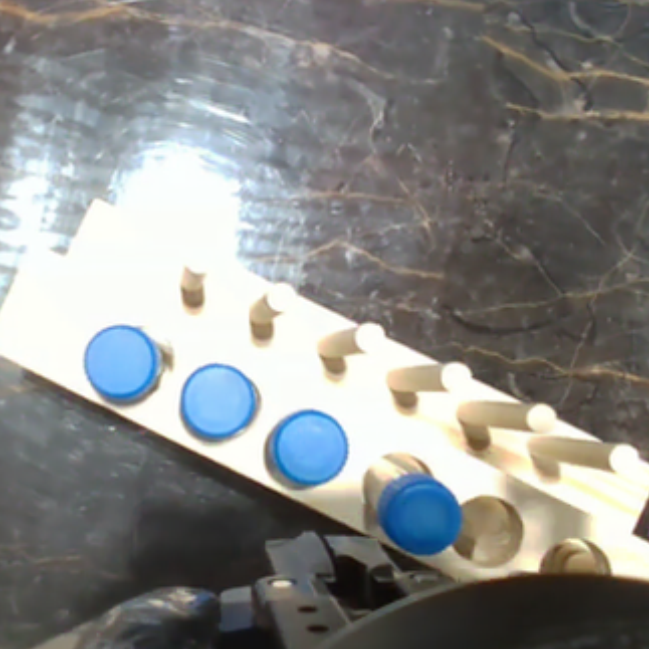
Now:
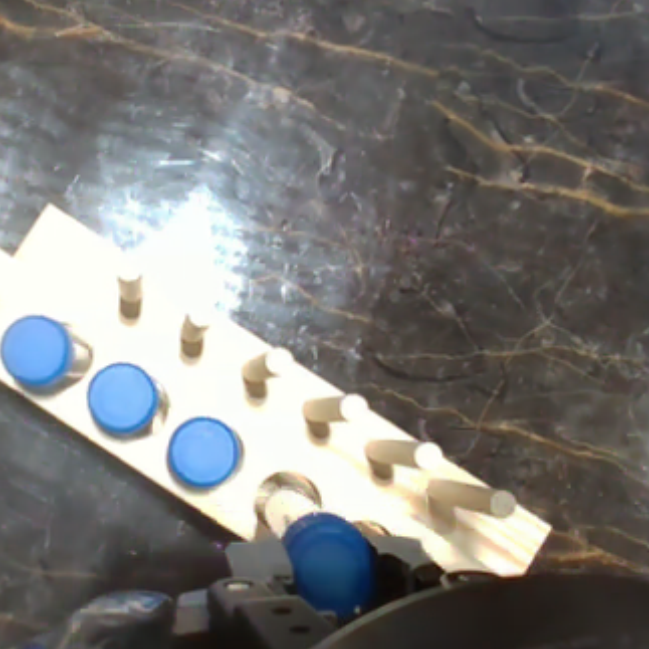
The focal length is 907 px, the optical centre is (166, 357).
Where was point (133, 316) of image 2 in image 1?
[197, 304]
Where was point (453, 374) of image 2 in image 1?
[537, 322]
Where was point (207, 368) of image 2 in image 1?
[281, 349]
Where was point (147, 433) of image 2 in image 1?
[244, 432]
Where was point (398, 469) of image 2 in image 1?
[495, 430]
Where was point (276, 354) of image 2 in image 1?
[365, 331]
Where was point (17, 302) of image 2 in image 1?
[86, 310]
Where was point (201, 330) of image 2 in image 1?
[278, 313]
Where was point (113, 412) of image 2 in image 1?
[210, 418]
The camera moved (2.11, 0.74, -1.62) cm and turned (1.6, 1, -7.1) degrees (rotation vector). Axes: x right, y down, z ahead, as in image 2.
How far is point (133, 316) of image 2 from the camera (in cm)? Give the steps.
Match in image 1: (197, 304)
Lens distortion: small
Without the rotation = (197, 304) rotated by (-1.6, -1, 7.1) degrees = (186, 333)
Disparity in x = 186 - 133 = 53 px
Pixels from centre = 186 - 166 = 20 px
Depth = (focal length * move right - pixels from centre * move ahead) / disparity = (907 * 2.11 - 20 * (-1.62)) / 53 = (1913.77 - (-32.4)) / 53 = 1946.17 / 53 = 36.7 cm
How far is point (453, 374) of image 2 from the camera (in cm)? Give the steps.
Match in image 1: (537, 322)
Lens distortion: small
Without the rotation = (537, 322) rotated by (-1.6, -1, 7.1) degrees = (519, 392)
Disparity in x = 519 - 453 = 66 px
Pixels from centre = 519 - 166 = 353 px
Depth = (focal length * move right - pixels from centre * move ahead) / disparity = (907 * 2.11 - 353 * (-1.62)) / 66 = (1913.77 - (-571.86)) / 66 = 2485.63 / 66 = 37.7 cm
